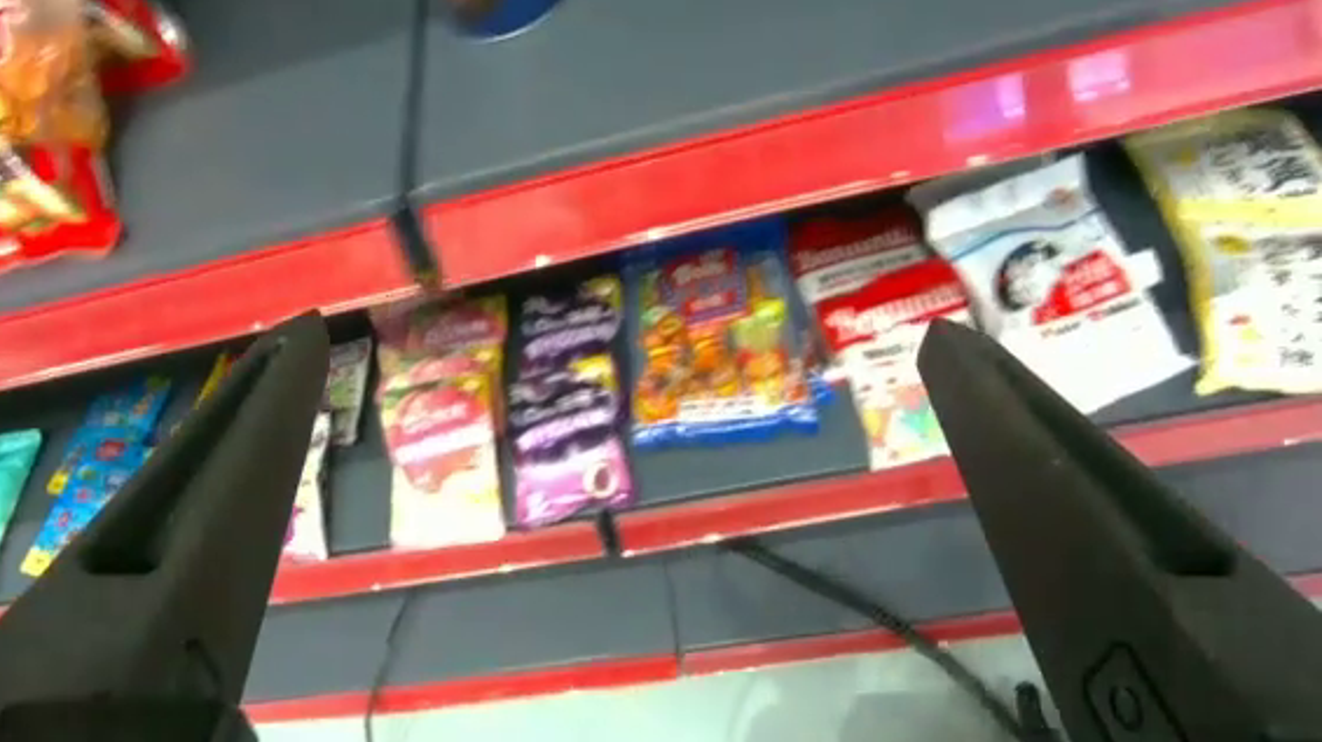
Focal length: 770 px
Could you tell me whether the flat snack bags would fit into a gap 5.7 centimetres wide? No.
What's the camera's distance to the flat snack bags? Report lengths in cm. 72.9 centimetres.
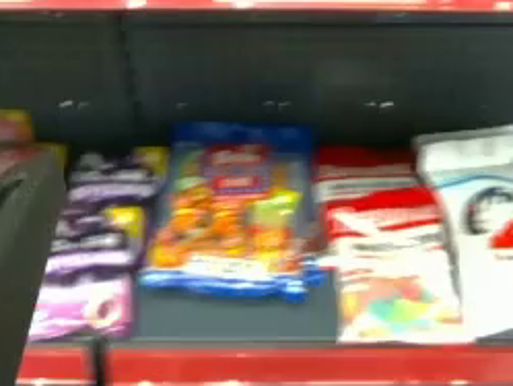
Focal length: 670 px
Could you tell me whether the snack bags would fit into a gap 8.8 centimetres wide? No.
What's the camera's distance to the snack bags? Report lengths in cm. 70.3 centimetres.
